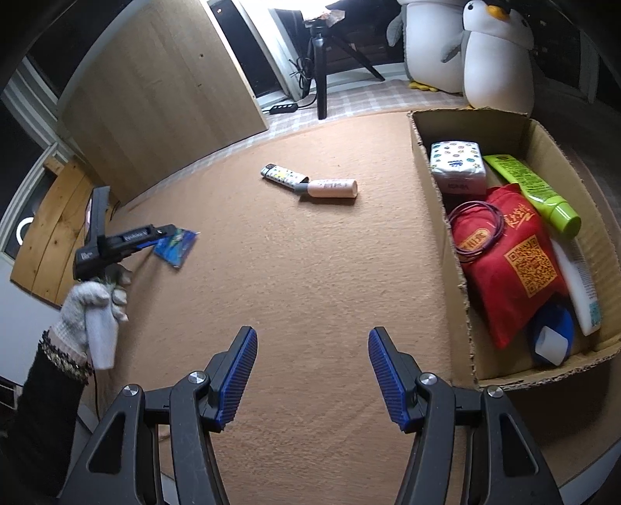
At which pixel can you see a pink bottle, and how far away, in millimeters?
(333, 188), 249 millimeters

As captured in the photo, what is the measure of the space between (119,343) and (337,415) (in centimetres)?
38.5

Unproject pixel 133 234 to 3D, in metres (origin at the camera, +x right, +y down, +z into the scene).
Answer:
(-0.223, -0.044, 0.237)

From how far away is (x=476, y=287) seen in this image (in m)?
0.143

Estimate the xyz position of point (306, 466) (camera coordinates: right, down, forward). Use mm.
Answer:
(-5, 167, 153)

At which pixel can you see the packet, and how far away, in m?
(177,246), 0.326 m

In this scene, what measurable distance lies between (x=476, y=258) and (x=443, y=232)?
0.103ft

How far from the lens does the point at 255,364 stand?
21.1cm

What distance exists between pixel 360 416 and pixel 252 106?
19.28 inches

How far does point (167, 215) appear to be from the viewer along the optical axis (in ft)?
1.309

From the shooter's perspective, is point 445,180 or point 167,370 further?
point 167,370

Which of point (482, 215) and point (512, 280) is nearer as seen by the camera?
point (512, 280)

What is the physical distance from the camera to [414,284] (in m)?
0.193

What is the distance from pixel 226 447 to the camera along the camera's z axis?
0.180 m

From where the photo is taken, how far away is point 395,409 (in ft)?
0.234

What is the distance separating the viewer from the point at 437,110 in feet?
0.617

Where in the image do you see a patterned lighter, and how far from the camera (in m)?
(281,175), 0.301 m

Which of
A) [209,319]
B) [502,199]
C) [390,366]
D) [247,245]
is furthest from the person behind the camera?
[247,245]

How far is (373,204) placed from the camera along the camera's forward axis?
9.53 inches

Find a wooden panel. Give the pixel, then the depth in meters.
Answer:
[163, 97], 0.325 meters

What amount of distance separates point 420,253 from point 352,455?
0.601 ft

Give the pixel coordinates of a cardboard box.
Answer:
[438, 217]
